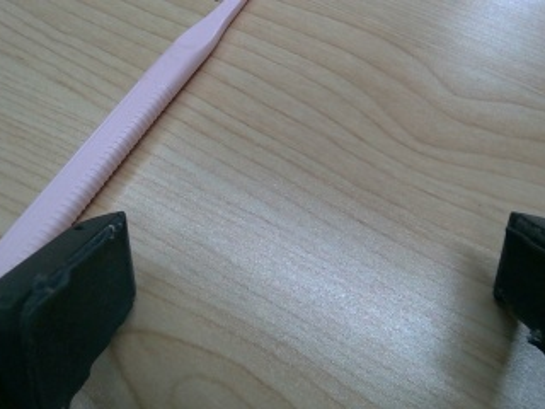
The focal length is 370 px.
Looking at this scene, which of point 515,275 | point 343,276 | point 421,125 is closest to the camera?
point 515,275

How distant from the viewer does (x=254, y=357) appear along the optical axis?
0.091 meters

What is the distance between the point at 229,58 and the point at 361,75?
0.159 feet

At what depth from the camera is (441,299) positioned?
96 millimetres

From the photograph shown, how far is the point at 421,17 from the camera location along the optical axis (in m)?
0.144

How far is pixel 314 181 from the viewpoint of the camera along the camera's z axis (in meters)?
0.112

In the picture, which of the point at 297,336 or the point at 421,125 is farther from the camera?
the point at 421,125

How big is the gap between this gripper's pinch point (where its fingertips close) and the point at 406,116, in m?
0.050

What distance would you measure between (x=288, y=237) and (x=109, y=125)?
2.66 inches

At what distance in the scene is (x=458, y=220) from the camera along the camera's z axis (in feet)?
0.346

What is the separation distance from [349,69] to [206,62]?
0.052 m

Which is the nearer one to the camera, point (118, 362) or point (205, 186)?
point (118, 362)

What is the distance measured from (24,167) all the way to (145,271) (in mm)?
55

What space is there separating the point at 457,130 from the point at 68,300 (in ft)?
0.386

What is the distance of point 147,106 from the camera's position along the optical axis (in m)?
0.120

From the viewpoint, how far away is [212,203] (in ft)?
0.360

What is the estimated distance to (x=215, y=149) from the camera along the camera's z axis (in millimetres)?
118

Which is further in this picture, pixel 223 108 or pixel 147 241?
pixel 223 108

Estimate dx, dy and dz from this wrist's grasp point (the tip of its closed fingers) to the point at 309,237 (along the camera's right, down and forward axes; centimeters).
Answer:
(-0.1, 0.3, -0.8)

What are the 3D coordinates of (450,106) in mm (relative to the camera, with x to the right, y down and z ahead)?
(60, -33, 124)

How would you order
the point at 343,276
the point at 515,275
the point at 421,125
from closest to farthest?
the point at 515,275 < the point at 343,276 < the point at 421,125

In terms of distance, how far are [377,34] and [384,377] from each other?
119mm

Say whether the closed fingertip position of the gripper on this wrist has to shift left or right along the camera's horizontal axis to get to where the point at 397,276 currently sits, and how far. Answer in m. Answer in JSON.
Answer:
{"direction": "right", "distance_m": 0.022}

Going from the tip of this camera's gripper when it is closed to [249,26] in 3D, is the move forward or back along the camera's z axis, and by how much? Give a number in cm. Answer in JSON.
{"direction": "forward", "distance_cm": 3.1}

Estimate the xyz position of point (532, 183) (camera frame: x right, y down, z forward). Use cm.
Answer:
(7.9, -0.6, 11.0)

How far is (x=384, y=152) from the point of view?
0.116 m

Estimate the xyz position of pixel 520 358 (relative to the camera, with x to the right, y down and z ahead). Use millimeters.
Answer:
(61, 38, 89)
